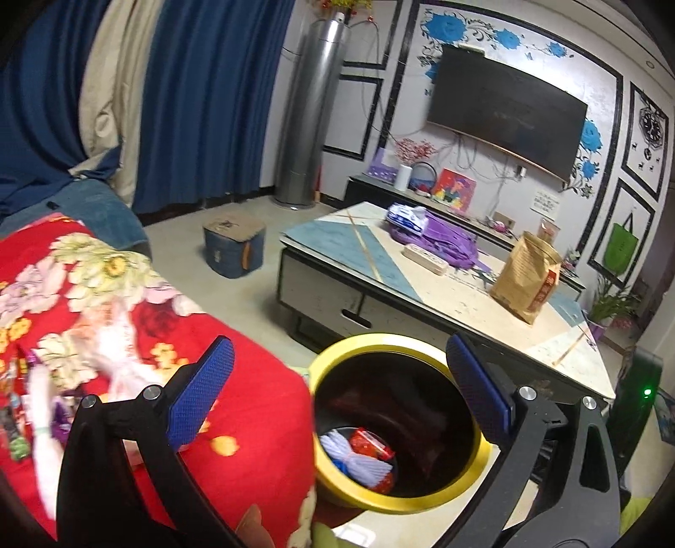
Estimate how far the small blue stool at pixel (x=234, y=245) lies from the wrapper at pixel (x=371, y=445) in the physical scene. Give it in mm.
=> 1019
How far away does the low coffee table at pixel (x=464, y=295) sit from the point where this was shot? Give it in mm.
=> 733
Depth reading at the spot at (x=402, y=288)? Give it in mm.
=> 695
